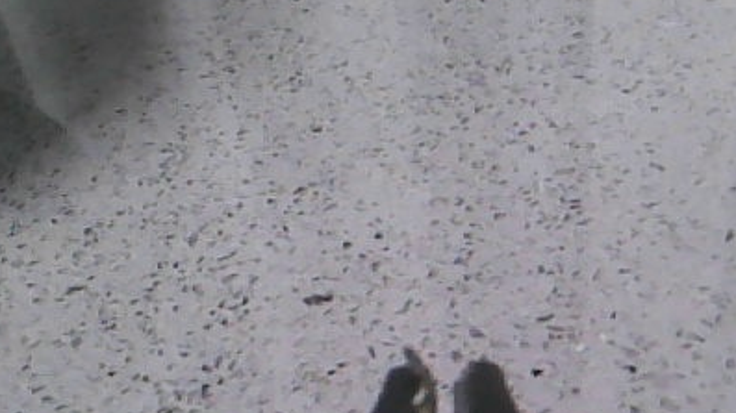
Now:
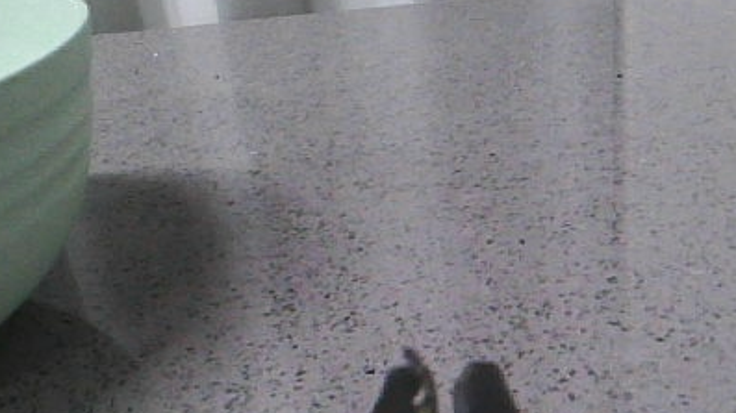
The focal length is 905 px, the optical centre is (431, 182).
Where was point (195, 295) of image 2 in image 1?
[126, 58]
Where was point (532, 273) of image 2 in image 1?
[493, 30]
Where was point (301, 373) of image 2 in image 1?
[242, 132]
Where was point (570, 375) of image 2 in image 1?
[529, 127]
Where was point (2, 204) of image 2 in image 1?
out of view
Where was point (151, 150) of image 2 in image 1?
out of view
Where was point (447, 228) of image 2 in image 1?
out of view
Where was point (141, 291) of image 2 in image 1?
[66, 55]
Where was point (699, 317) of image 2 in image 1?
[669, 68]
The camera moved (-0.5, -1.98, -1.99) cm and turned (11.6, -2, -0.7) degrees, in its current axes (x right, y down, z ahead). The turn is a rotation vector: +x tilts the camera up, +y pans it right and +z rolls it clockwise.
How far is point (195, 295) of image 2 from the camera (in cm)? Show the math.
In image 1: (126, 58)
Lens distortion: small
Without the rotation = (126, 58) rotated by (-11.6, 2, 0.7) degrees = (163, 239)
Disparity in y = 239 − 295 = -56 px
Pixels from centre = 239 − 182 = 57 px
Depth = (focal length × move down − pixels from centre × move ahead) / disparity = (905 × (-1.98) − 57 × (-1.99)) / (-56) = (-1791.9 − (-113.43)) / (-56) = -1678.47 / (-56) = 30.0 cm
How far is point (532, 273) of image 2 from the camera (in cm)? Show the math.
In image 1: (493, 30)
Lens distortion: small
Without the rotation = (493, 30) rotated by (-11.6, 2, 0.7) degrees = (525, 215)
Disparity in y = 215 − 273 = -58 px
Pixels from centre = 215 − 182 = 33 px
Depth = (focal length × move down − pixels from centre × move ahead) / disparity = (905 × (-1.98) − 33 × (-1.99)) / (-58) = (-1791.9 − (-65.67)) / (-58) = -1726.23 / (-58) = 29.8 cm
